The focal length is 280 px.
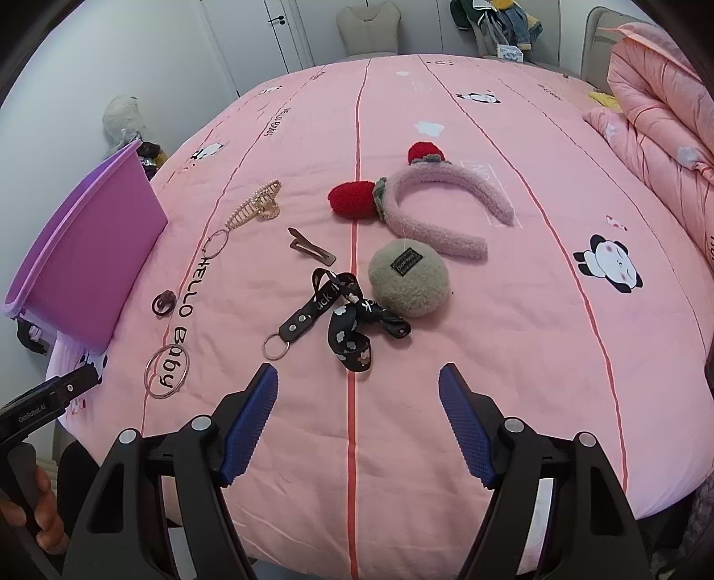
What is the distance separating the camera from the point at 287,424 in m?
0.213

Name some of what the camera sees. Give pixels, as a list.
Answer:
- black keyring strap (308, 317)

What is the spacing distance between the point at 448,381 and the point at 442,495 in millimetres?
127

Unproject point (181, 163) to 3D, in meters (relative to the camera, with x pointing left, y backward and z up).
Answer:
(0.509, -0.590, 0.407)

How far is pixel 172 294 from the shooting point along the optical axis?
31.4cm

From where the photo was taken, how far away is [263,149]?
0.505 m

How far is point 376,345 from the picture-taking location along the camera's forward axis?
0.238 m

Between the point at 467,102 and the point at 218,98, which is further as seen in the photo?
the point at 218,98

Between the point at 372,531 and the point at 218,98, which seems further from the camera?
the point at 218,98

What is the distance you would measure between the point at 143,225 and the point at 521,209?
599mm

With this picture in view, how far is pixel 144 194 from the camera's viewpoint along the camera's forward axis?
0.349 m

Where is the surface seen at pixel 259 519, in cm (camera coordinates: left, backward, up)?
(8.4, -16.8, -18.1)

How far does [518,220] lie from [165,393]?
466 millimetres

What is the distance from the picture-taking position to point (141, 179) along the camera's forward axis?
0.331 metres

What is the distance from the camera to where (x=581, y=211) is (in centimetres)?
28.3

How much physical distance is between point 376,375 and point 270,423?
10.3 cm

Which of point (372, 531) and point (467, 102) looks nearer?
point (372, 531)

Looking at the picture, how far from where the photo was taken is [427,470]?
0.174 metres
